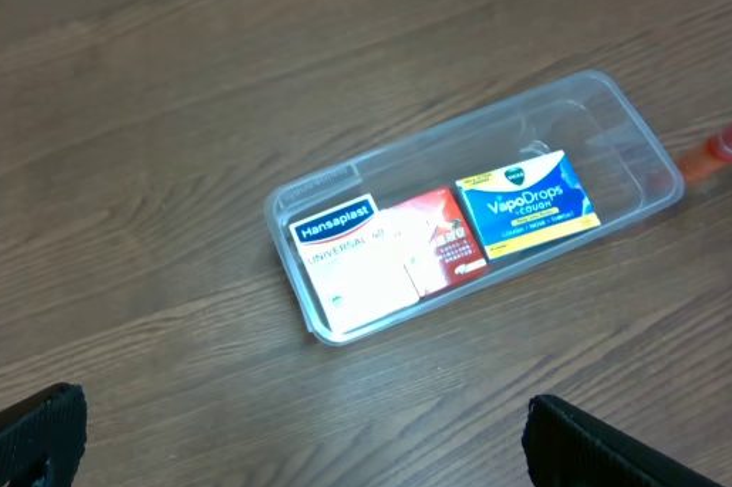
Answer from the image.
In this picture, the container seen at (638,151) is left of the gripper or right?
Pretty sure it's right.
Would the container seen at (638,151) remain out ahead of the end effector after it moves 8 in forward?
Yes
